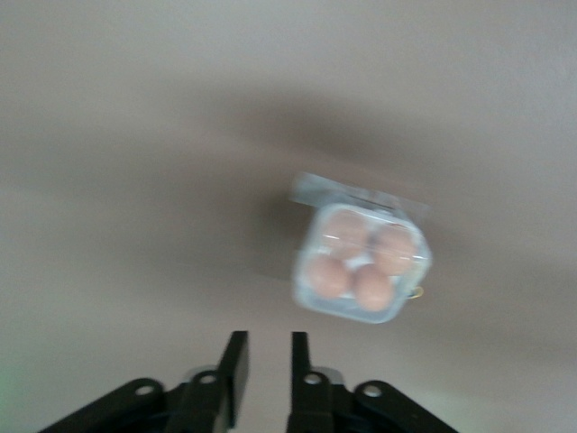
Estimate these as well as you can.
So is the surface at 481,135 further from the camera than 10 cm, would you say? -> yep
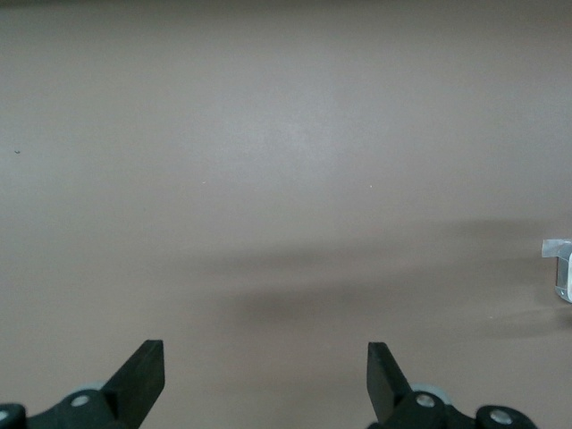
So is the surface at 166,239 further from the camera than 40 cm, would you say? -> yep
